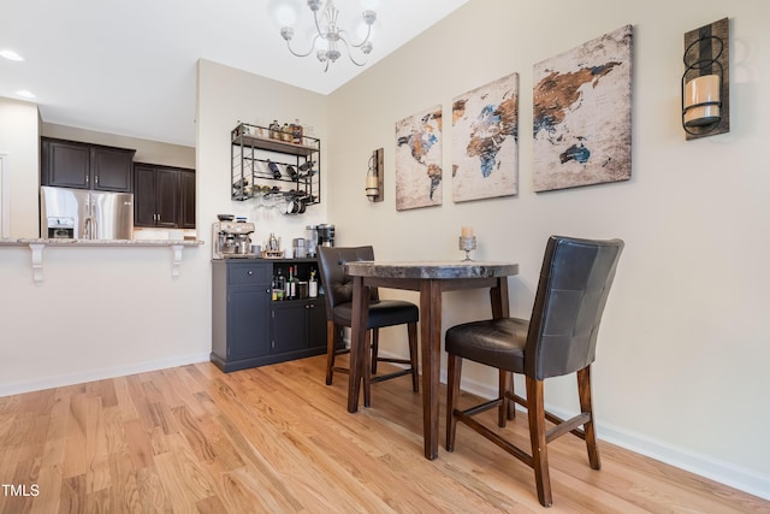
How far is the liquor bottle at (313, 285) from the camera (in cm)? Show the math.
Opposite edges: (313, 270), (313, 298)
True size: about 25.4 cm
Apparent size = 298 - 270 = 28 px
Focal length: about 370 px
Depth = focal length * true size / apparent size = 370 * 25.4 / 28 = 335.6 cm
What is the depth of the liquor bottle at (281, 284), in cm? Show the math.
Opposite edges: (281, 268), (279, 300)
True size: about 28.1 cm
Apparent size = sqrt((281 - 279)^2 + (300 - 268)^2) = 32 px
Depth = focal length * true size / apparent size = 370 * 28.1 / 32 = 324.9 cm
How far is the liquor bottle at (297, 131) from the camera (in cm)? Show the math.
Opposite edges: (296, 118), (298, 144)
True size: about 24.6 cm
Apparent size = sqrt((298 - 296)^2 + (144 - 118)^2) = 26 px
Depth = focal length * true size / apparent size = 370 * 24.6 / 26 = 350.1 cm
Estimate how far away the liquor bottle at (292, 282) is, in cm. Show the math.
Opposite edges: (293, 265), (292, 299)
True size: about 30.0 cm
Apparent size = sqrt((293 - 292)^2 + (299 - 265)^2) = 34 px
Depth = focal length * true size / apparent size = 370 * 30.0 / 34 = 326.5 cm
